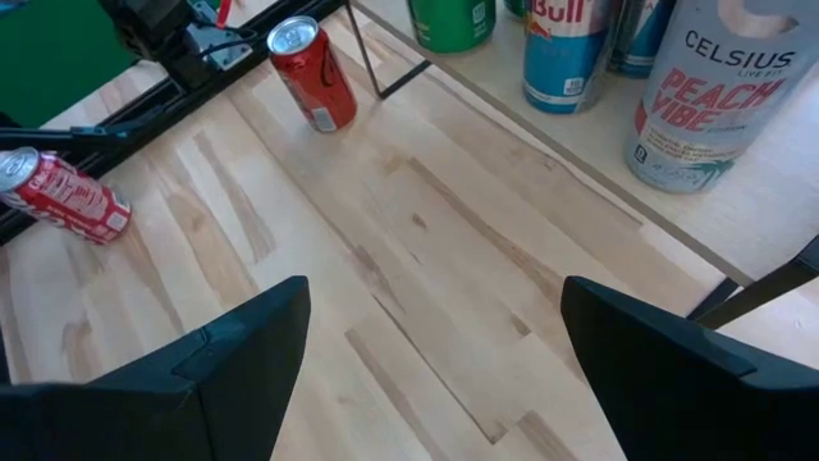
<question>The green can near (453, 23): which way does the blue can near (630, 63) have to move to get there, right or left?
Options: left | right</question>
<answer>left</answer>
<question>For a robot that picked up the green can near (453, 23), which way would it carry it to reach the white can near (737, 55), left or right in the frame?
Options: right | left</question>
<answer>right</answer>
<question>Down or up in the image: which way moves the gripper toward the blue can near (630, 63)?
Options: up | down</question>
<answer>up</answer>
